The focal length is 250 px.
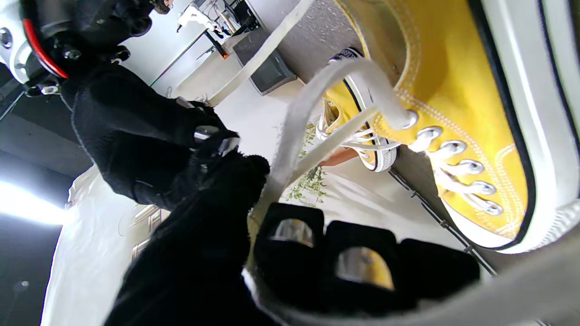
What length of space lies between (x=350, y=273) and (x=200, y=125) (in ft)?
0.347

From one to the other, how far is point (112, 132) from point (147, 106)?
1.14 inches

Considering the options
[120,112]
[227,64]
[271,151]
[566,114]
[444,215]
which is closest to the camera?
[566,114]

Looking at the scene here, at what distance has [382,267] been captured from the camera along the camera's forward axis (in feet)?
0.213

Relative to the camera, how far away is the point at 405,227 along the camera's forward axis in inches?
16.85

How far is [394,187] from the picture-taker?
47.2cm

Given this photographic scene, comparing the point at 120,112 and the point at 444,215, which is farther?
the point at 444,215

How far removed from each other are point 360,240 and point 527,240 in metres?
0.139

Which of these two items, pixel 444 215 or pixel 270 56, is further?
pixel 270 56

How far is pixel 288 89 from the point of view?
73.5cm

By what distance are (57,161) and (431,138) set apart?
3879 millimetres

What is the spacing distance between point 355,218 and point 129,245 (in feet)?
1.971

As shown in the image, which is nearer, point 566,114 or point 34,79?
point 566,114

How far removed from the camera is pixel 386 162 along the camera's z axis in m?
0.394

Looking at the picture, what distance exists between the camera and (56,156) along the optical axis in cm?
291.5

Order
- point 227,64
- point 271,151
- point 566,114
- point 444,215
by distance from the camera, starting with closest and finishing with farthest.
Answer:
point 566,114 < point 444,215 < point 271,151 < point 227,64

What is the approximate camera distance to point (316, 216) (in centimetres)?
8.2

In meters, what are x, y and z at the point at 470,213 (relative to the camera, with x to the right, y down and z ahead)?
(0.126, 0.025, 0.163)

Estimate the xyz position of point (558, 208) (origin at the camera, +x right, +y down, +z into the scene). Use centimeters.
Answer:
(13.3, 1.6, 11.6)

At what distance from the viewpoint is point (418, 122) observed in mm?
120

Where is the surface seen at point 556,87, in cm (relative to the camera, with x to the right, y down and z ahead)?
(10.1, -3.2, 8.8)

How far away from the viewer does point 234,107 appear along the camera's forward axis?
31.09 inches

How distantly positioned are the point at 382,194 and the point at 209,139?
0.416 m
